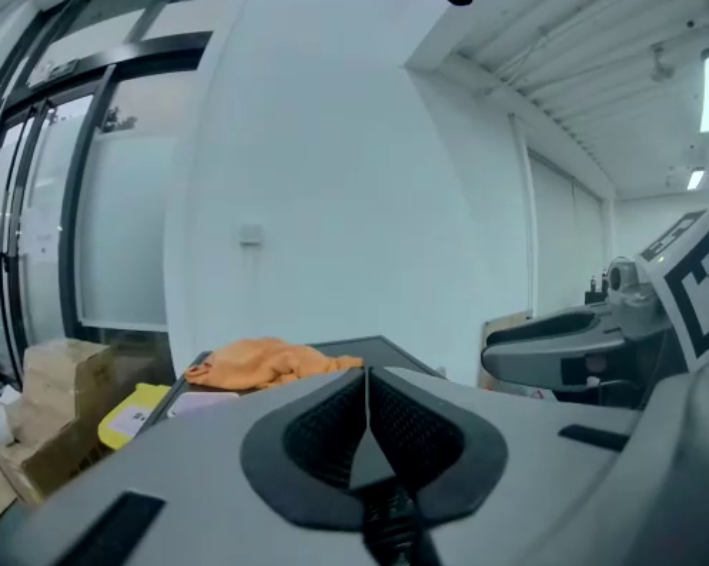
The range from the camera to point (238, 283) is 86.7 cm.
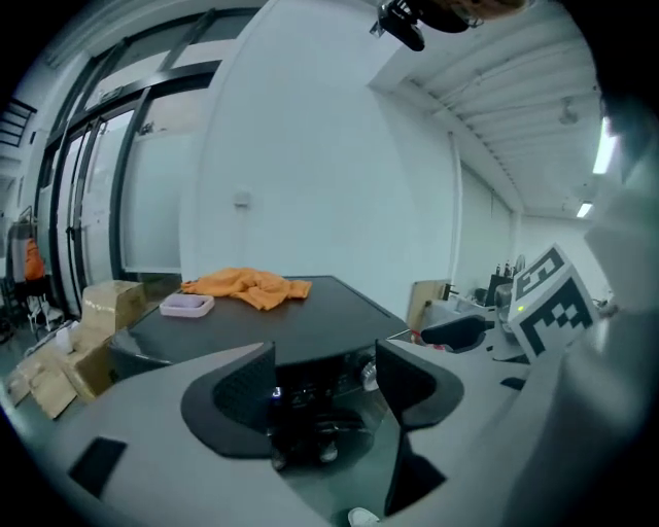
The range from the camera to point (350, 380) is 23.1 cm.
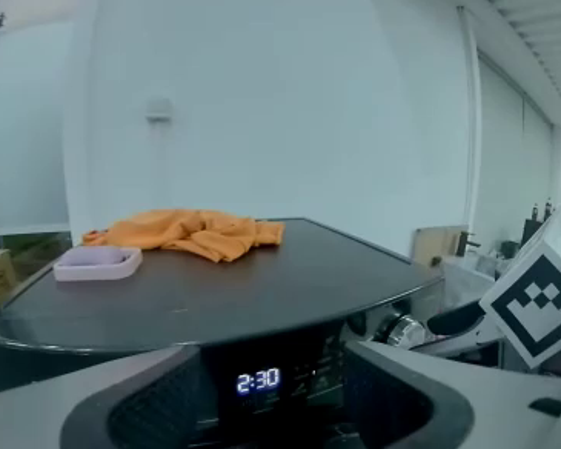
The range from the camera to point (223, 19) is 76.5 cm.
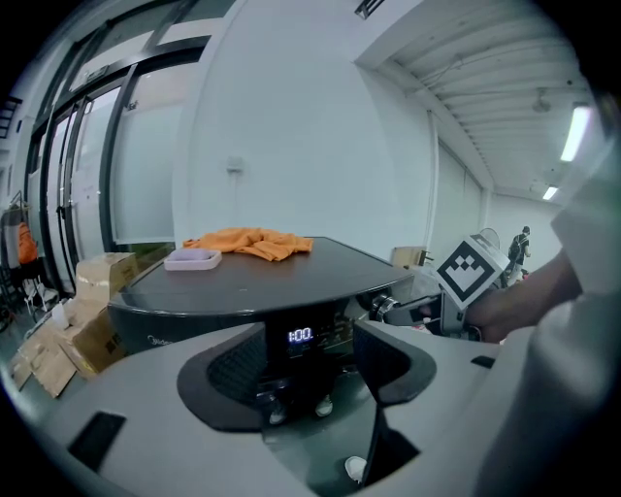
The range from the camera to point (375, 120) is 92.6 cm.
